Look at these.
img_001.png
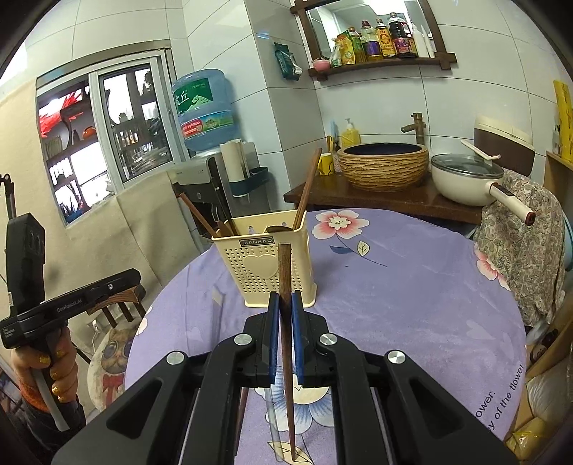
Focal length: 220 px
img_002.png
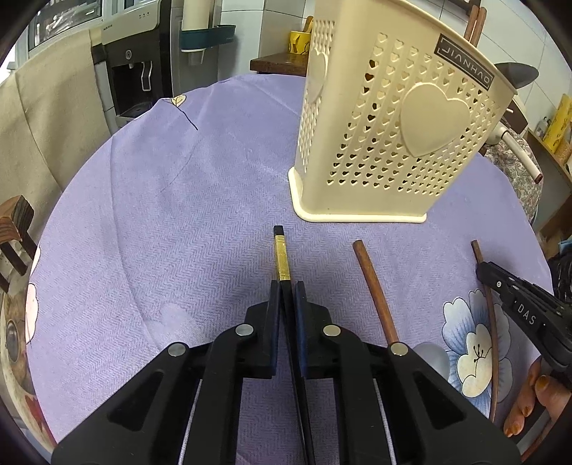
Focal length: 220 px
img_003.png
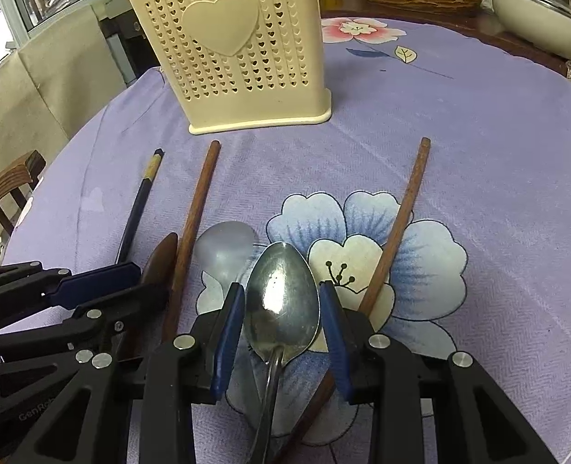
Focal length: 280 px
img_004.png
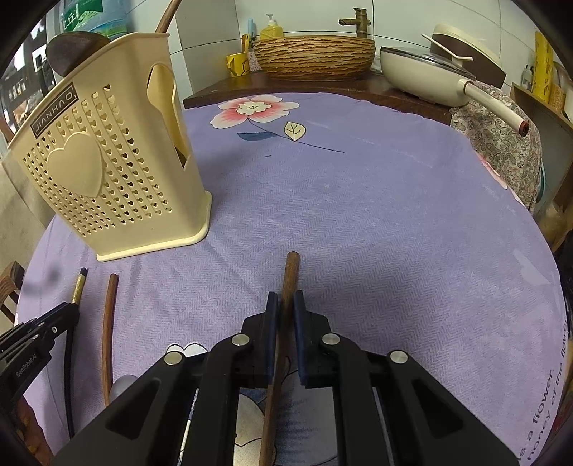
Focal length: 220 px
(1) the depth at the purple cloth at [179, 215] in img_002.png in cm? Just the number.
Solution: 15.0
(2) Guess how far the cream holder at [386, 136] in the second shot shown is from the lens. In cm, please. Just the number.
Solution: 10.5
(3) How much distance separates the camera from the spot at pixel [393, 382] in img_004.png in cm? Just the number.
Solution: 5.1
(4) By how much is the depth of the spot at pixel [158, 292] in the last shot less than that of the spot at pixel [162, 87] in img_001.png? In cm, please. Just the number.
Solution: 68.6
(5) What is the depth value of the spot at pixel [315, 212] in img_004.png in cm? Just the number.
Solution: 17.1
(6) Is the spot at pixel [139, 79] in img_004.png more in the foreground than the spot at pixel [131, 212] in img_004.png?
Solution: yes
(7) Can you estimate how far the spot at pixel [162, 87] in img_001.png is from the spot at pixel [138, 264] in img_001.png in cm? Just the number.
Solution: 95.6
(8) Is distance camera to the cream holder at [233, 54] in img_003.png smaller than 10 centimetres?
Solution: no
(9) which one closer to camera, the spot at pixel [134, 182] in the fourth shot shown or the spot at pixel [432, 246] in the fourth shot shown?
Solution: spot at pixel [134, 182] in the fourth shot shown
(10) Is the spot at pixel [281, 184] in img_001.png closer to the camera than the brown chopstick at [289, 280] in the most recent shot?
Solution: no
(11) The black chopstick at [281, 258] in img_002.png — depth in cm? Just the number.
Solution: 13.7
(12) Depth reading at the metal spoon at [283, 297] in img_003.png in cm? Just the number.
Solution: 12.1
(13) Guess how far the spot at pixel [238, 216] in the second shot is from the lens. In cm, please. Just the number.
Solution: 15.6
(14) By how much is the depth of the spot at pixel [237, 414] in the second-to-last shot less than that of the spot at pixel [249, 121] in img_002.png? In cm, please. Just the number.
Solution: 13.1
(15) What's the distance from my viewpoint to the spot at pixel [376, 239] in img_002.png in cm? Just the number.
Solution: 16.2
